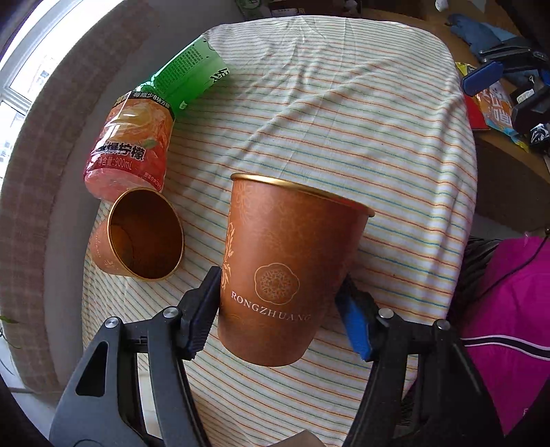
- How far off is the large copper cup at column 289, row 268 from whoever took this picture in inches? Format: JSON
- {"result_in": 3.0}
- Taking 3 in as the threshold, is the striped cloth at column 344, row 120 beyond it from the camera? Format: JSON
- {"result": true}
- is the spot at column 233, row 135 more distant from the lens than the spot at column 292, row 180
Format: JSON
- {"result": true}
